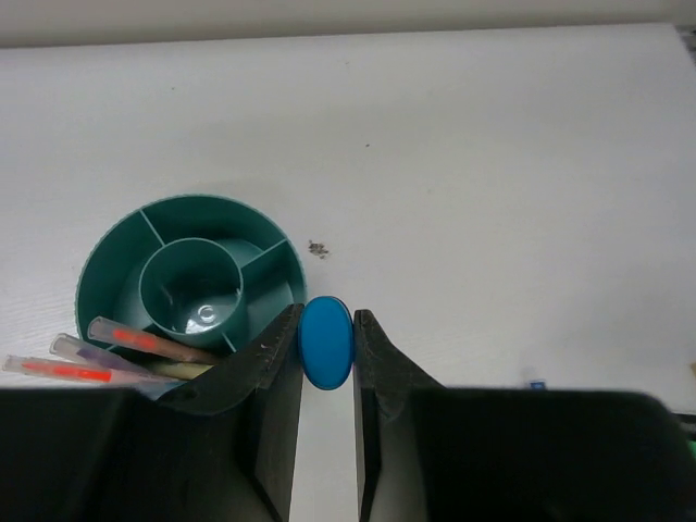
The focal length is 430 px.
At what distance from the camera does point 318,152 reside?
1.447ft

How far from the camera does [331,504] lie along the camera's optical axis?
34.4 centimetres

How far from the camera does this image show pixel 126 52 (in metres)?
0.431

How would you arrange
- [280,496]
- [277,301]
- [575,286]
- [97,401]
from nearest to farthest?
[97,401] → [280,496] → [277,301] → [575,286]

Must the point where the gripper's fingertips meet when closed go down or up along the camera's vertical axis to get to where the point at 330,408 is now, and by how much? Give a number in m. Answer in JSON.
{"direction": "down", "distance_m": 0.105}

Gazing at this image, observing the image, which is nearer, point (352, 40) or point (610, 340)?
point (610, 340)

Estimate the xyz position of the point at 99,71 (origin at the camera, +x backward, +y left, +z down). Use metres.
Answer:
(-0.419, 0.244, -0.196)

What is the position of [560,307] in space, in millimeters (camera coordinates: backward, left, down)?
(-441, -226, 41)

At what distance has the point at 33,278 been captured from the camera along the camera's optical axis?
13.85 inches

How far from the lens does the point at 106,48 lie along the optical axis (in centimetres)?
42.8

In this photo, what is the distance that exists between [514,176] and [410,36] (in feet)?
0.701

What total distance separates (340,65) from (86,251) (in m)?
0.329

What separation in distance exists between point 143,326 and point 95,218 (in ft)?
0.402

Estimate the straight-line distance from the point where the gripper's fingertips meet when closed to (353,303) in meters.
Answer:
0.252

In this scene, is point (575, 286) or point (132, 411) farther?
point (575, 286)

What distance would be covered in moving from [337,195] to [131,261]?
202mm

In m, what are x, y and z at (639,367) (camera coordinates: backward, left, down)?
(-0.437, -0.308, 0.104)

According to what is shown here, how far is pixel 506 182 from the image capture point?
477 millimetres

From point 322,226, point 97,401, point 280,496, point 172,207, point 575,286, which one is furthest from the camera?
point 575,286

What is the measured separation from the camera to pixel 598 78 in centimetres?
55.9

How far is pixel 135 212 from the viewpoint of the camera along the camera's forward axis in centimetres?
28.7

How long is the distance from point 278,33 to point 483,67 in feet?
0.825

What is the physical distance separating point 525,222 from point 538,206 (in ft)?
0.096

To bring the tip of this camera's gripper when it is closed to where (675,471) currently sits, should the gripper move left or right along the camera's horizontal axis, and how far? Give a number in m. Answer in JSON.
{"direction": "right", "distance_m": 0.030}

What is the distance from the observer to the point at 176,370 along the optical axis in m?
0.287

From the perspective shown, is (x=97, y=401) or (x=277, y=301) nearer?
(x=97, y=401)

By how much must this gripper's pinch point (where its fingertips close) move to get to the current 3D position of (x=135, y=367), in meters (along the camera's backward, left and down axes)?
(-0.119, 0.127, 0.046)
